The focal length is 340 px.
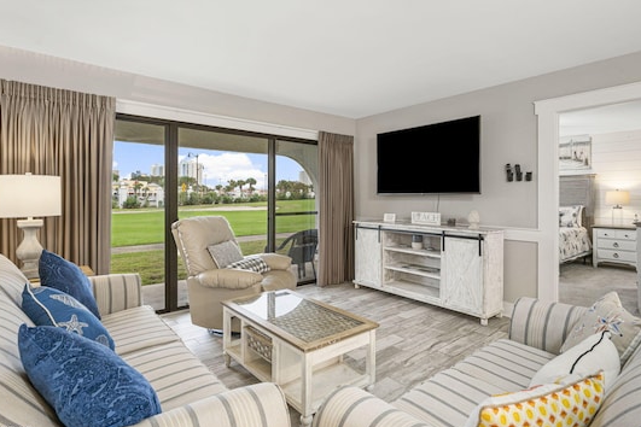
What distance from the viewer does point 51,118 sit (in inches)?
118

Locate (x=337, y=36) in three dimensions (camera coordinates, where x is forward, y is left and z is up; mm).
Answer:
(2496, -131, 1332)

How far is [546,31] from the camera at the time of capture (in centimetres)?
235

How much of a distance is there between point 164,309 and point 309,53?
2959 mm

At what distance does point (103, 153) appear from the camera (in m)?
3.21

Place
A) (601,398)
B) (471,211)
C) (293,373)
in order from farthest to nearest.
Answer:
(471,211) > (293,373) > (601,398)

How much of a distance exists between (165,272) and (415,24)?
3.32 metres

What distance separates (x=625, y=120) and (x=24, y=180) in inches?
286

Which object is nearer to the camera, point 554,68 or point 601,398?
point 601,398

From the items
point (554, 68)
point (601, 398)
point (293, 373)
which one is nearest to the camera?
point (601, 398)

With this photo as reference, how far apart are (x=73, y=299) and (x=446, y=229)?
3.13 m

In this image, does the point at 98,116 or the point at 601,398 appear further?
the point at 98,116

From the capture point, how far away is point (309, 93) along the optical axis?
390 cm

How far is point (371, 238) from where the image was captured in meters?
4.43

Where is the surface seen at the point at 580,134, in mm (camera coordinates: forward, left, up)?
(6058, -4824, 1473)

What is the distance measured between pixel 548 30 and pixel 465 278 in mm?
2258

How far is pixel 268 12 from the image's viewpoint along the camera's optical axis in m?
2.18

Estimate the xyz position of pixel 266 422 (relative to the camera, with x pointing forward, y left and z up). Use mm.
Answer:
(970, 146, -572)

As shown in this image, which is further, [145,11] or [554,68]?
[554,68]

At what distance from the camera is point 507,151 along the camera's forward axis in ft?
11.4

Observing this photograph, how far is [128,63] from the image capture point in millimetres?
3054

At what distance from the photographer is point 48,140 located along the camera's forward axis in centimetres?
298

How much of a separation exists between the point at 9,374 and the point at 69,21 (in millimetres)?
2437
